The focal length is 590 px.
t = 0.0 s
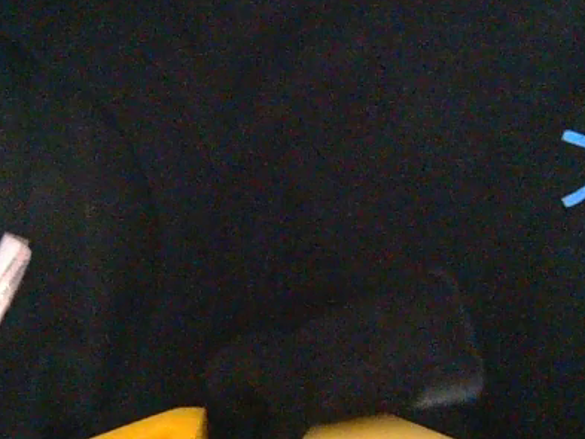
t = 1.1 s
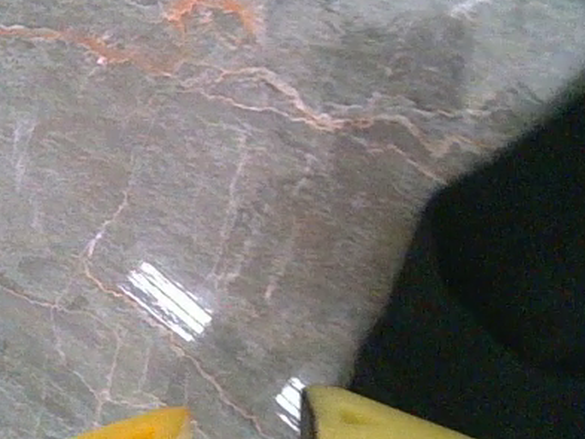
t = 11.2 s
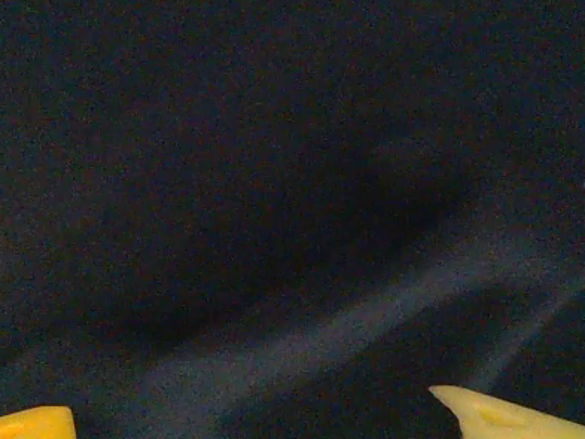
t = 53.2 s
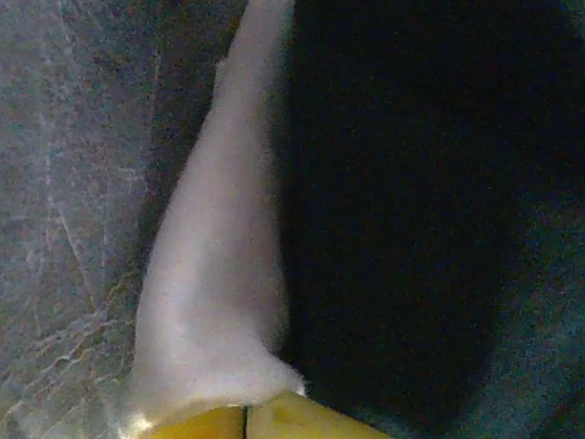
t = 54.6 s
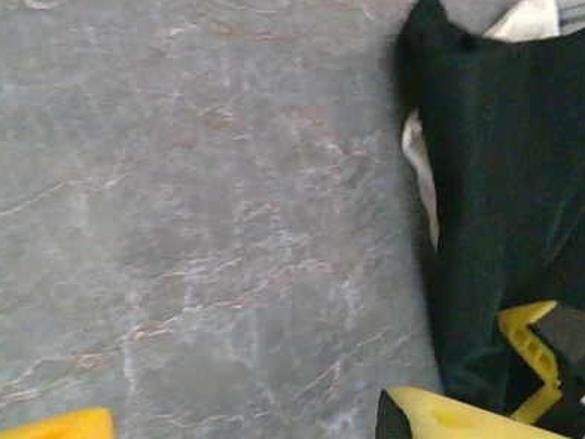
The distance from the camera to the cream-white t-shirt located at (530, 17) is 511 mm.
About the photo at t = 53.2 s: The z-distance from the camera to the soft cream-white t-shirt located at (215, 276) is 104 mm.
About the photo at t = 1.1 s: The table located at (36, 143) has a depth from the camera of 119 mm.
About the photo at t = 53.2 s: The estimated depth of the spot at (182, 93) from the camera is 105 mm.
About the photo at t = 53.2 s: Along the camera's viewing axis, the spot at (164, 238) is 102 mm out.
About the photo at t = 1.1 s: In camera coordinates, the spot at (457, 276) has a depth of 111 mm.
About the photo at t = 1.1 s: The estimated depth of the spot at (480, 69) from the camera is 104 mm.
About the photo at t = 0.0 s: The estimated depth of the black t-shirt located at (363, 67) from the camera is 183 mm.
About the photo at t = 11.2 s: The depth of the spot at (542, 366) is 159 mm.
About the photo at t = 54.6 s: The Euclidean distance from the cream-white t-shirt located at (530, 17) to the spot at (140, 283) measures 435 mm.
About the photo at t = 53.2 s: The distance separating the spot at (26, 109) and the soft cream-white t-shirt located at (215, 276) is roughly 49 mm.
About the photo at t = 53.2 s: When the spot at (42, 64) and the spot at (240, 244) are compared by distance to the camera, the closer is the spot at (42, 64).
